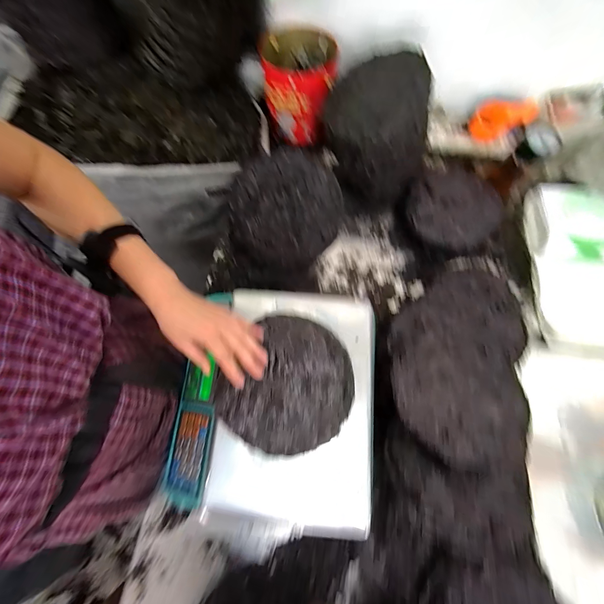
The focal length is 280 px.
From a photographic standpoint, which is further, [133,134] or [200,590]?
[133,134]

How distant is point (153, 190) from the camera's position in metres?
0.566

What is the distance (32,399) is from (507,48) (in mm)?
1244

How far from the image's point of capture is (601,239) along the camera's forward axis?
2.144ft

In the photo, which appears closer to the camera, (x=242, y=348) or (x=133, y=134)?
(x=242, y=348)

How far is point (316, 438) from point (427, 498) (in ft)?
0.592

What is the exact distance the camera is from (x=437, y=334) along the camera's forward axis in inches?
19.47

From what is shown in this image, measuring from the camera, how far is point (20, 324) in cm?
20.8

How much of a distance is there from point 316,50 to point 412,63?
233 mm

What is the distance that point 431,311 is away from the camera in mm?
543

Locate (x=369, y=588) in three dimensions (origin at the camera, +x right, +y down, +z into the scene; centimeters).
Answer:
(11.7, 50.1, 49.5)

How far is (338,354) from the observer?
0.416 m

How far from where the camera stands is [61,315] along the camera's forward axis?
0.839 ft

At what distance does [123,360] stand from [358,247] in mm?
536

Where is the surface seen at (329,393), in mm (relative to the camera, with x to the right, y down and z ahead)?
(39, 132, 409)

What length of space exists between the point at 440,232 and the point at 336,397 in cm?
45.9

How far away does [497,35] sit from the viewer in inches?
29.72

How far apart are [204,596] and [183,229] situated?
690 millimetres

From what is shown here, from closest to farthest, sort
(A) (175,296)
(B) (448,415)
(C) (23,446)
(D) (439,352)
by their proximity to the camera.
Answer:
(C) (23,446)
(A) (175,296)
(B) (448,415)
(D) (439,352)

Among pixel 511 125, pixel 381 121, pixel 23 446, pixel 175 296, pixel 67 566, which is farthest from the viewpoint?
pixel 67 566

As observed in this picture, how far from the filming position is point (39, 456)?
0.744 feet

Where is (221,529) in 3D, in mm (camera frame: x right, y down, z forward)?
(-149, 420, 524)

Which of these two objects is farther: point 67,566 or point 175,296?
point 67,566
